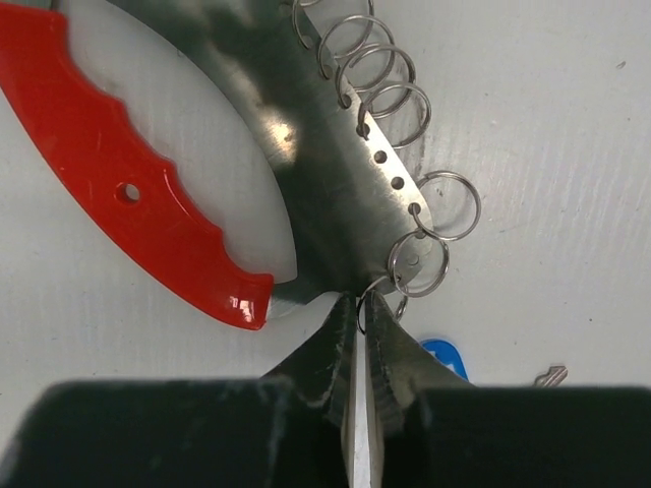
**Question:** hey which is further back, pixel 614,450 or pixel 133,36
A) pixel 614,450
B) pixel 133,36
**Answer:** B)

**Question:** Camera distance of pixel 488,77?
A) 0.078 m
B) 0.136 m
C) 0.045 m
**Answer:** B)

**Question:** depth from camera for pixel 139,348
A) 0.076 m
B) 0.156 m
**Answer:** B)

**Question:** Distance of pixel 55,260 from the lens?
A) 0.301 m
B) 0.616 m
C) 0.147 m
**Answer:** C)

**Question:** Measure how far pixel 139,348 and pixel 137,353 are from each other. Report lengths in metres.
**Answer:** 0.002 m

